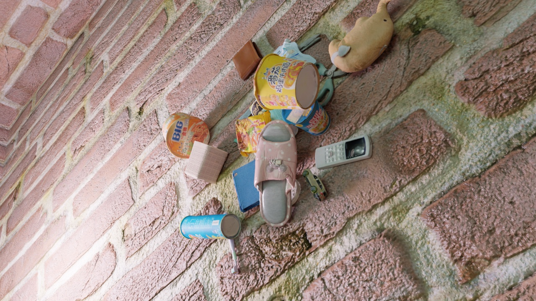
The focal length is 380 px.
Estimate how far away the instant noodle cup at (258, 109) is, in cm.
107.5
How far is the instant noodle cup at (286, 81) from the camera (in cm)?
91.1
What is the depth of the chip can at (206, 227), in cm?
110.0
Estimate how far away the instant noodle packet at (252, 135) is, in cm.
104.0
